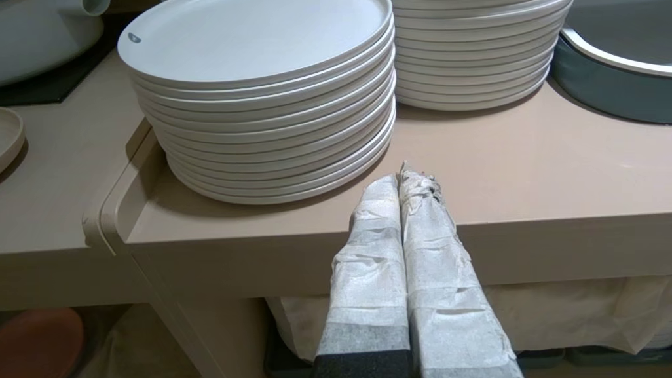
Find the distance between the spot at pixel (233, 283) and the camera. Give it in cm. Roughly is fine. 40 centimeters
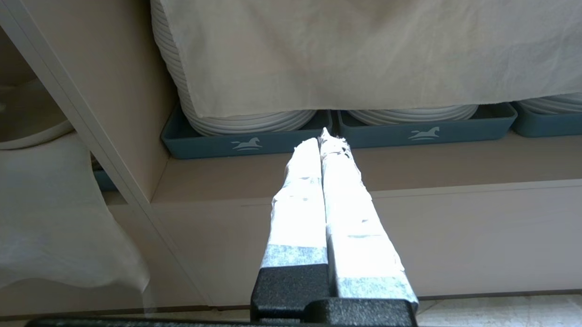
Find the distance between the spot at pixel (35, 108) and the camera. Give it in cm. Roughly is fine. 47 centimeters
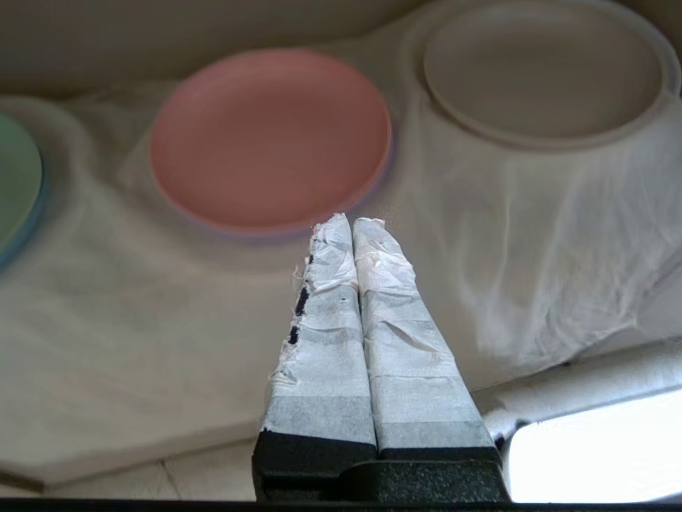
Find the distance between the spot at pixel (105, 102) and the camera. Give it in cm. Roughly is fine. 51 centimeters
